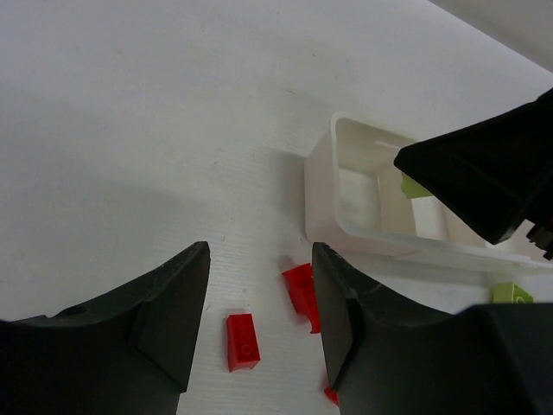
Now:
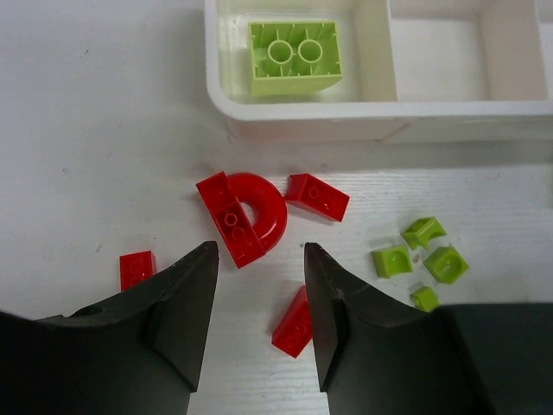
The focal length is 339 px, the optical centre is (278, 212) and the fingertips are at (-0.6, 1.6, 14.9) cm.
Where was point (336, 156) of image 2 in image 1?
[365, 263]
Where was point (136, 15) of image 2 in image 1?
[250, 147]
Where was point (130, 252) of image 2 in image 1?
[236, 313]
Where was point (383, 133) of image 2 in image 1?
[400, 253]
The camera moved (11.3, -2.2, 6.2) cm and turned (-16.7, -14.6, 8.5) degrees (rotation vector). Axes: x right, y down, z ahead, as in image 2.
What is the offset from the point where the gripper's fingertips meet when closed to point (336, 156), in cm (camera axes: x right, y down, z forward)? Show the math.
In image 1: (365, 263)
Lens distortion: small
With the camera's turn undone = (365, 263) rotated by (16.7, 14.6, -8.5) degrees = (467, 141)
Parallax in x = 467 - 336 = 131 px
Pixels from centre = 467 - 278 = 189 px
Depth = (focal length × move right - pixels from centre × move ahead) / parallax = (339 × 11.3 - 189 × 6.2) / 131 = (3830.7 - 1171.8) / 131 = 2658.9 / 131 = 20.3 cm
Right of the camera = (x - centre x) × depth / focal length = (336 - 278) × 20.3 / 339 = 3.5 cm
Down from the camera = (y - centre y) × depth / focal length = (156 - 212) × 20.3 / 339 = -3.4 cm
Offset = (right, down, depth) - fingertips = (3.5, -3.4, 20.3) - (-0.6, 1.6, 14.9) = (4.1, -5.0, 5.4) cm
Would closing now pinch that exact spot? no
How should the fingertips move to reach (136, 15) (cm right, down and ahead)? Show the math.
In image 1: (250, 147)
Lens distortion: small
With the camera's turn undone = (250, 147) rotated by (16.7, 14.6, -8.5) degrees = (321, 33)
Parallax in x = 321 - 136 = 185 px
Pixels from centre = 321 - 278 = 43 px
Depth = (focal length × move right - pixels from centre × move ahead) / parallax = (339 × 11.3 - 43 × 6.2) / 185 = (3830.7 - 266.6) / 185 = 3564.1 / 185 = 19.3 cm
Right of the camera ≈ -8.1 cm
Down from the camera ≈ -11.4 cm
Offset = (right, down, depth) - fingertips = (-8.1, -11.4, 19.3) - (-0.6, 1.6, 14.9) = (-7.5, -13.0, 4.4) cm
Would closing now pinch that exact spot? no
